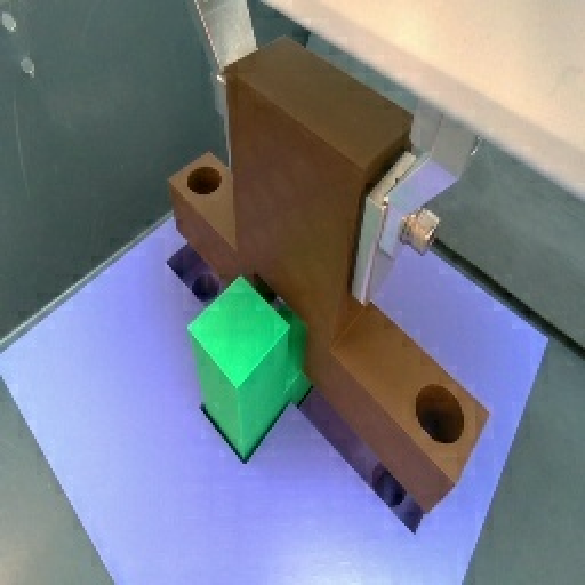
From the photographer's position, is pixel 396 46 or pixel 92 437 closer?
pixel 396 46

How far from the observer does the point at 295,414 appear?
185 mm

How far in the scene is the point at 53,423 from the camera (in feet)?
0.572

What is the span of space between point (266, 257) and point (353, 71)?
0.271m

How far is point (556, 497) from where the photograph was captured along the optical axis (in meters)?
0.227

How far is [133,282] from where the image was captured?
0.727 feet

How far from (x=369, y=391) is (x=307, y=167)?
0.070 meters

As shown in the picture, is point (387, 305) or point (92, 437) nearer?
point (92, 437)

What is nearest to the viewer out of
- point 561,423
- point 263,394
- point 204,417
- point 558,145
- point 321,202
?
point 558,145

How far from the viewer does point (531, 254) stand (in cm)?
29.0

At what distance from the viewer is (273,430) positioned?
7.09 inches

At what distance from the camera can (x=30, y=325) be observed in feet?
0.872

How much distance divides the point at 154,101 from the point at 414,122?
258 millimetres

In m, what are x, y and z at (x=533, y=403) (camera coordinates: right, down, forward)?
(0.181, 0.061, 0.258)

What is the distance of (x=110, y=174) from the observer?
285mm

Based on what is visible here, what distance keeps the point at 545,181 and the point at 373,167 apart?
0.867 feet

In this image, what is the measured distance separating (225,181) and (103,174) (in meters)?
0.138

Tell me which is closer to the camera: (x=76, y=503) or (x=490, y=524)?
(x=76, y=503)

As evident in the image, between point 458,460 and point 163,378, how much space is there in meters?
0.142

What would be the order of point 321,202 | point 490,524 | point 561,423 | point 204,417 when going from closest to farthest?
point 321,202 → point 204,417 → point 490,524 → point 561,423

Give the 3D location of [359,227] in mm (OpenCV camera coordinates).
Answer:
(23, -15, 112)

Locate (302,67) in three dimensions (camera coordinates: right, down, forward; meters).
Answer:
(0.006, -0.058, 0.123)

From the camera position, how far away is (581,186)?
6.2 cm
